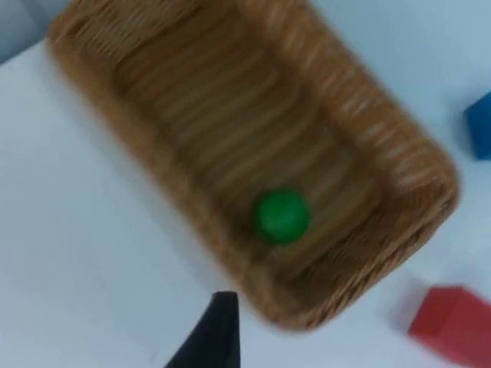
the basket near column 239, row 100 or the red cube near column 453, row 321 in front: The red cube
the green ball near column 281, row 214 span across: 4.3 centimeters
